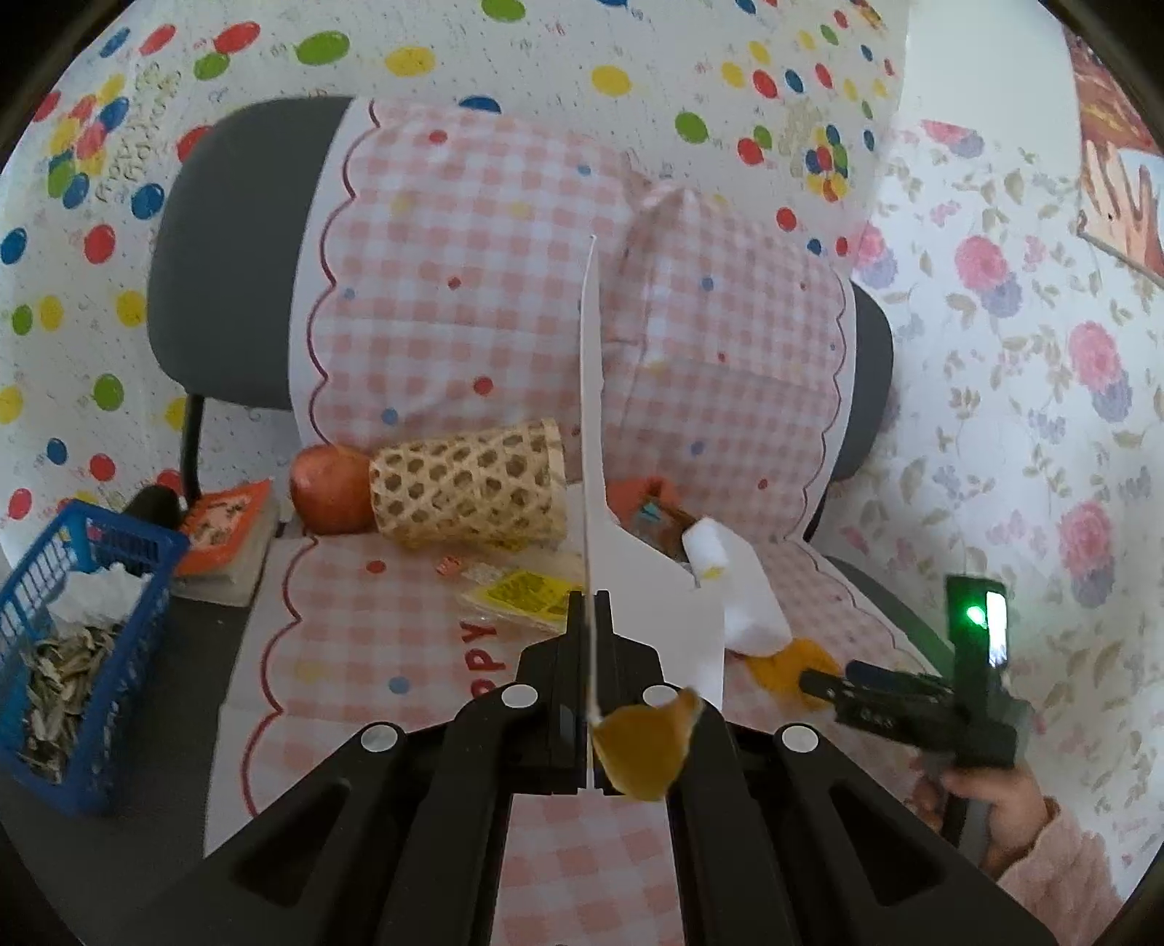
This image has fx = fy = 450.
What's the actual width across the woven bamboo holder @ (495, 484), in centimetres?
7.3 centimetres

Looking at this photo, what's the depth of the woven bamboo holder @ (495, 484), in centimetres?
28.6 centimetres

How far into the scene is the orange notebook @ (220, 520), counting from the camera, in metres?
0.236 metres

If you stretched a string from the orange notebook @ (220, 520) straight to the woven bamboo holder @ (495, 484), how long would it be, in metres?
0.204 metres

